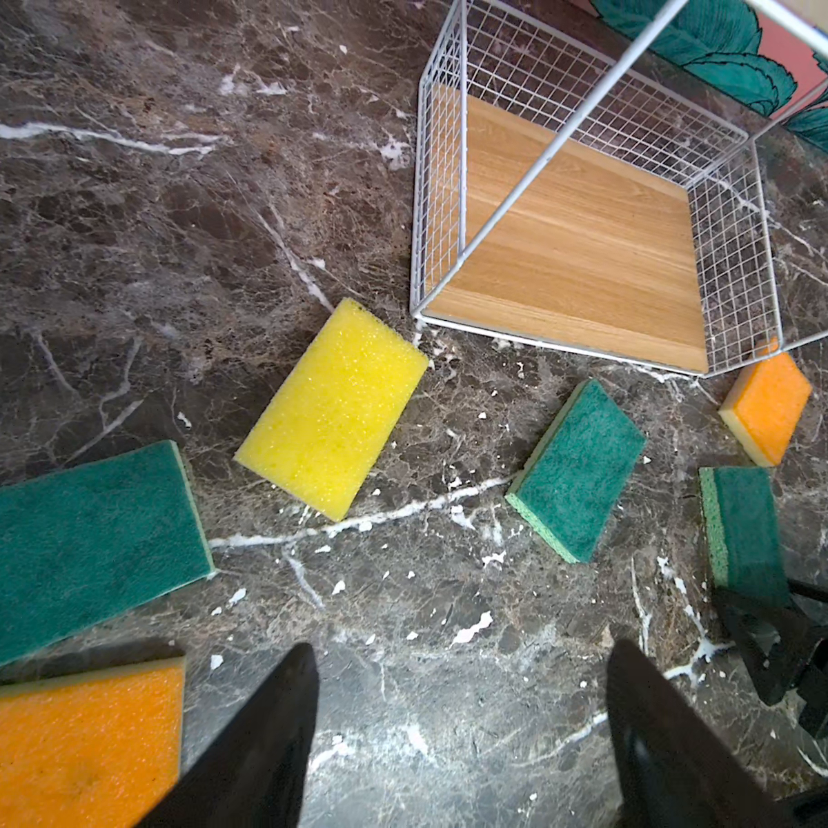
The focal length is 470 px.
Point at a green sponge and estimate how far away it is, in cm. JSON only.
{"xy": [27, 562], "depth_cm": 20.9}
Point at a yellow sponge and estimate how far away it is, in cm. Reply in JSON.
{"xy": [313, 444], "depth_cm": 27.1}
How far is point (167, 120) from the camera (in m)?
0.297
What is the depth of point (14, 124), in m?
0.261
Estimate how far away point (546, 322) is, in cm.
37.6
